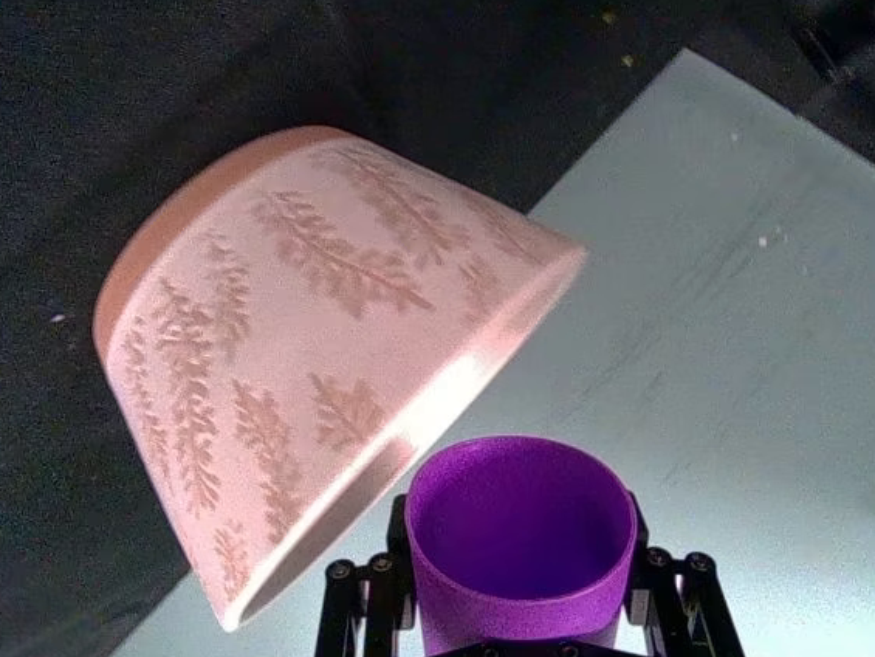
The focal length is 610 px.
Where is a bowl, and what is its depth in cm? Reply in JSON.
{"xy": [285, 329], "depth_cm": 11.9}
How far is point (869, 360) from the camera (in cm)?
73.3
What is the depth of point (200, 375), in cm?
12.3
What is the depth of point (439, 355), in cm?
11.3
